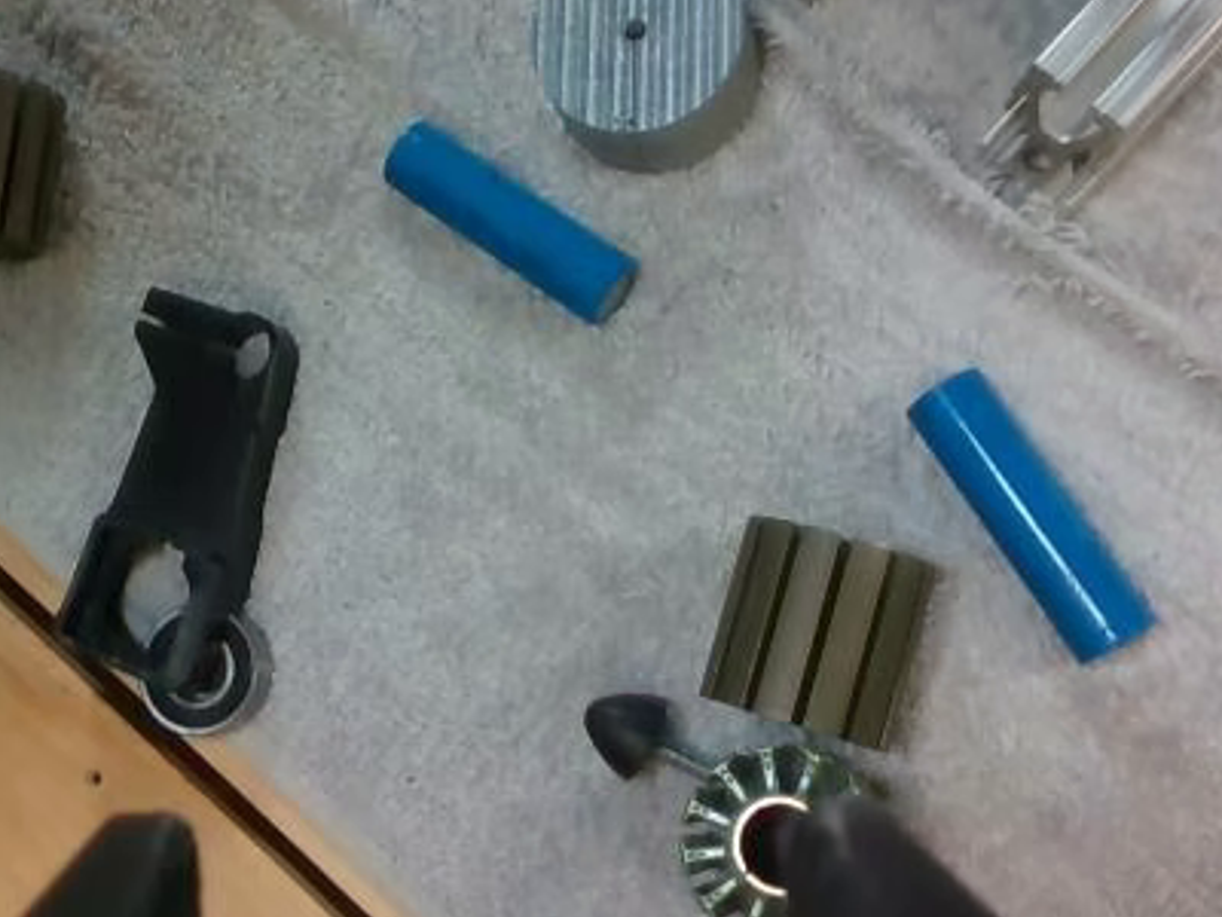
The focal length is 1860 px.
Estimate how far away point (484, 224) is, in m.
0.44
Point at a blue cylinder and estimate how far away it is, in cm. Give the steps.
Position in the image: (1095, 606)
Edge pixels: (941, 387), (1122, 644)
Apparent size = √((1122 − 941)² + (644 − 387)²) = 314 px
Physical size ≈ 6.4 cm
Distance = focal length × physical size / apparent size = 1860 × 6.4 / 314 = 37.9 cm
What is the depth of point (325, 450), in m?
0.46
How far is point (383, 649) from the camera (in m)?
0.44
